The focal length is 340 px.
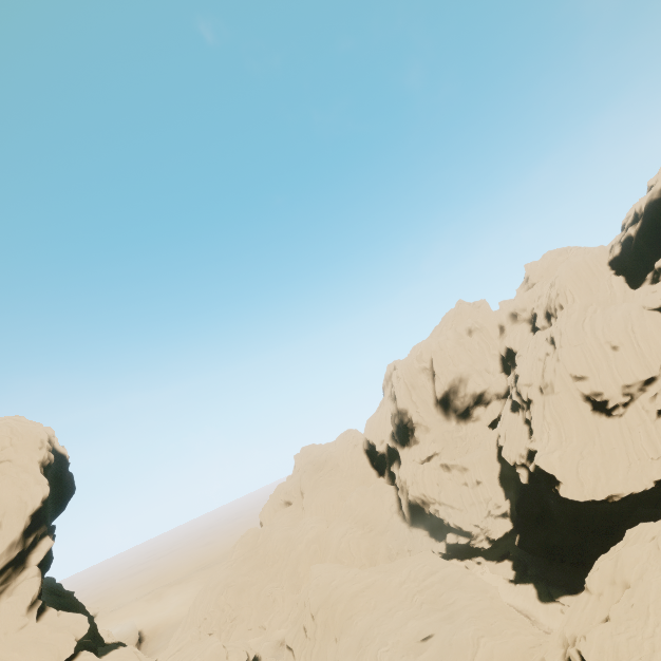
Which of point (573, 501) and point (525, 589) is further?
point (525, 589)

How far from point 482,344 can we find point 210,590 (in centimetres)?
7805

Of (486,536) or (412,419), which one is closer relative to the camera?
(486,536)

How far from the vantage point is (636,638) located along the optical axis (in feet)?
59.8

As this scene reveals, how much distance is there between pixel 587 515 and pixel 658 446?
12.9m

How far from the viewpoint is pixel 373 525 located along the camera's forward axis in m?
74.4

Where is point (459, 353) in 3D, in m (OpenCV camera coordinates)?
(26.92, 4.83, 70.28)

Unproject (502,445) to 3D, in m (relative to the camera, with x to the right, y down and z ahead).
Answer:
(29.59, 19.83, 58.35)

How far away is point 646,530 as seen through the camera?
84.3 ft

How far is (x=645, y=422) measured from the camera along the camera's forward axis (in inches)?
1663

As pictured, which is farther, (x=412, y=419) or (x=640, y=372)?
(x=412, y=419)

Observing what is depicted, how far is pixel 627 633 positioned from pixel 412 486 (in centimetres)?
4951

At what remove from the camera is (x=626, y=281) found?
176ft

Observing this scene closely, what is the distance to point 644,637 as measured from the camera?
18038 millimetres

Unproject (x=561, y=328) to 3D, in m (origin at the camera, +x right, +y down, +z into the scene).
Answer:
(35.73, -0.16, 52.37)

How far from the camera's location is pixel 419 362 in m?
70.8

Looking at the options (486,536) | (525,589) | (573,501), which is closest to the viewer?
(573,501)

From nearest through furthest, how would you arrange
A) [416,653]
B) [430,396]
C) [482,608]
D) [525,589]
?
[416,653], [482,608], [525,589], [430,396]

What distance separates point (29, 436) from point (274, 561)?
2419 inches

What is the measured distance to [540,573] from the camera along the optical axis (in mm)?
52284

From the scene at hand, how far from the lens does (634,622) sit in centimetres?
1910

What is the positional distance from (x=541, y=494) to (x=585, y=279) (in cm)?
3589

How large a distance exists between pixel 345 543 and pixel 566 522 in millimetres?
41893
